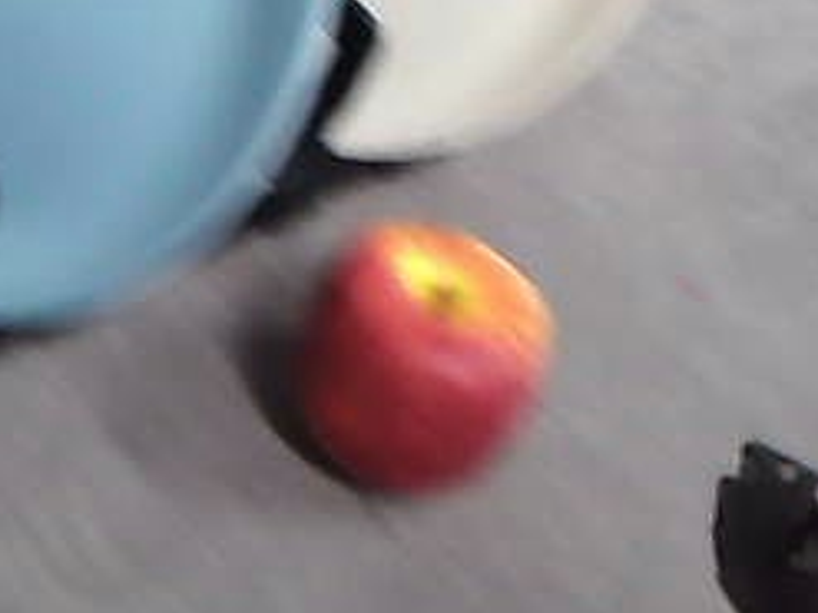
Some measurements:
Tell me if the apple at x=432, y=336 would slide into a 200 millimetres opening without touching the sides. -> yes
I'd like the distance from the camera to the apple at x=432, y=336. Tell me briefly. -> Estimated at 419 millimetres.
